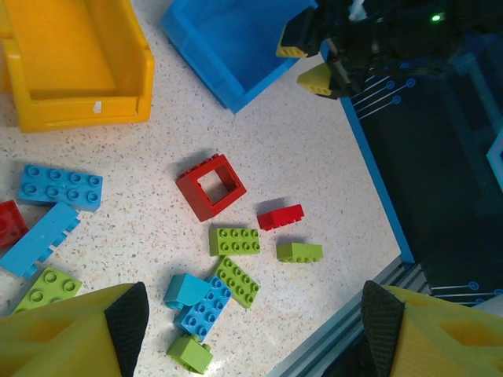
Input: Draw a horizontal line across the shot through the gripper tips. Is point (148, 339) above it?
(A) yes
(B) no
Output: B
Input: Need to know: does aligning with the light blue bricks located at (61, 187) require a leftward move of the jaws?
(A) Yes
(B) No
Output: A
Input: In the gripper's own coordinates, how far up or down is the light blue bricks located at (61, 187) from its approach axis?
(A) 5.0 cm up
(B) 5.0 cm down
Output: B
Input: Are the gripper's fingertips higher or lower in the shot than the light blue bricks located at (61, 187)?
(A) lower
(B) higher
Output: A
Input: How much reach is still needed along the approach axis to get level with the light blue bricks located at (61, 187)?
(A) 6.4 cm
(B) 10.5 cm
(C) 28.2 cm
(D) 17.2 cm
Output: D
